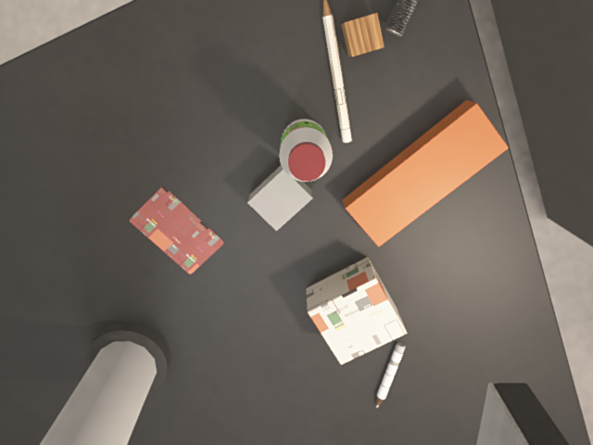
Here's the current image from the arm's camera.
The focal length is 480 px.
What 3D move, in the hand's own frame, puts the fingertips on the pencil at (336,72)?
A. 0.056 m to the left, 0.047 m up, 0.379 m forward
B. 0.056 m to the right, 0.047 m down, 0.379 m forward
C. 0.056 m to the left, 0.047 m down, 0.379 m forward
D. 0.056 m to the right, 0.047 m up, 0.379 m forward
D
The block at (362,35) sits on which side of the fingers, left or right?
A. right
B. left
A
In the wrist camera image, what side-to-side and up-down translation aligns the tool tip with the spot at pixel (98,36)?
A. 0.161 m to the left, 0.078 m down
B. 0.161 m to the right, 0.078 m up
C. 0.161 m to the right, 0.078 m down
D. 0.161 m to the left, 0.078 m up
D
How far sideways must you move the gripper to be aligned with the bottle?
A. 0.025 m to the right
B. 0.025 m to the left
A
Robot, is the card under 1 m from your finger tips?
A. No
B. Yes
B
